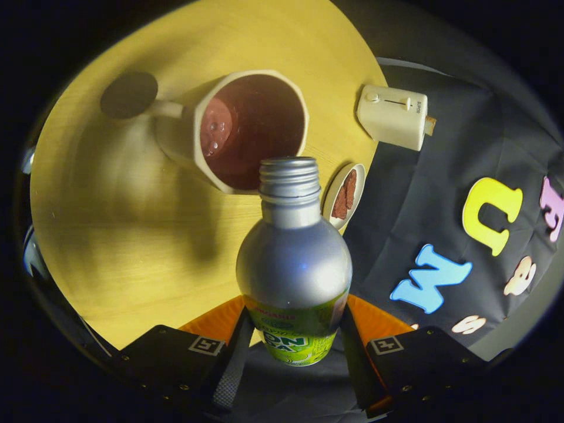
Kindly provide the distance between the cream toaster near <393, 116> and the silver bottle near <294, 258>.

49.4 cm

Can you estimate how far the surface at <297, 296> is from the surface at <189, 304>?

28.6 cm

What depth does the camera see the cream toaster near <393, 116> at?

36.6 cm

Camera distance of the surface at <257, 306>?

9.0 cm

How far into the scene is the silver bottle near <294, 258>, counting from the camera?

8.1 cm

